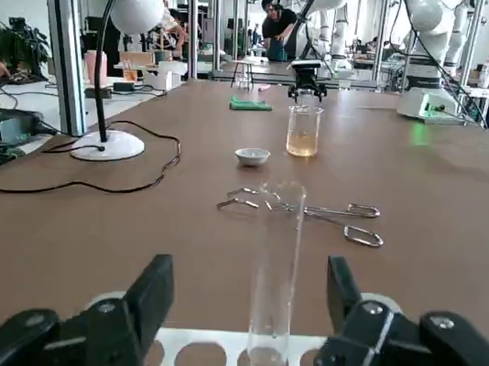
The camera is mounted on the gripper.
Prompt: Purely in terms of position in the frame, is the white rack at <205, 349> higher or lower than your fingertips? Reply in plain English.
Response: In the frame, the white rack at <205, 349> appears lower than the fingertips.

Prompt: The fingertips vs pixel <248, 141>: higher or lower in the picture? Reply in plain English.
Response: The fingertips are lower in the picture.

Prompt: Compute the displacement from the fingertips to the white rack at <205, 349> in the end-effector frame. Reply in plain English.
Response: The end effector reaches the white rack at <205, 349> with its fingertips after moving 0.02 meters left, 0.04 meters down and 0.00 meters forward.

